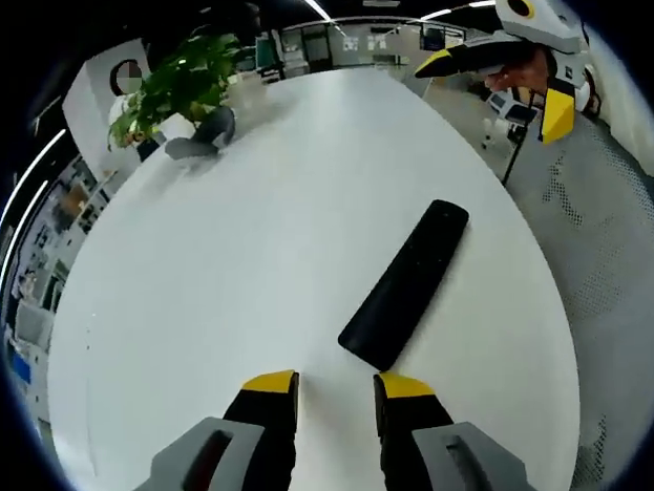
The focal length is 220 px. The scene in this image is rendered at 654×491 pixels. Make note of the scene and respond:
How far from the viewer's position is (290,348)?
0.138 m

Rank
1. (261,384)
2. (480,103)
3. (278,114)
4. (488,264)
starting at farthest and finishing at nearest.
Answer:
1. (480,103)
2. (278,114)
3. (488,264)
4. (261,384)

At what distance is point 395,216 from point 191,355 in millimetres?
218

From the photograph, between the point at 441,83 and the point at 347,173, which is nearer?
the point at 347,173

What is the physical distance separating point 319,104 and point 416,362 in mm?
566

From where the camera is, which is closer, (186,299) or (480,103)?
(186,299)

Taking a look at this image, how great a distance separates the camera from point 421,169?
23.5cm

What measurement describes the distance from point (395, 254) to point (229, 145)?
42.3 centimetres

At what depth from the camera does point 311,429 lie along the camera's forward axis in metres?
0.101

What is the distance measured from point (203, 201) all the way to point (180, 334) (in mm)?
193

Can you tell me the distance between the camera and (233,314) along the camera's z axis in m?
0.162

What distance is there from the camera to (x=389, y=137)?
0.972ft

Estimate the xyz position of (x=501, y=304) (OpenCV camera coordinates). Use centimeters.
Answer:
(12.9, 4.2, 12.3)

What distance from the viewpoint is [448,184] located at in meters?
0.212

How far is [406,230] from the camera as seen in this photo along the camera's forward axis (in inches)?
7.18

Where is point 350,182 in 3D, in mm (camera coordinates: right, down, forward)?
(25, -71, 238)

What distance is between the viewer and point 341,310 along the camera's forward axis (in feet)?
0.490
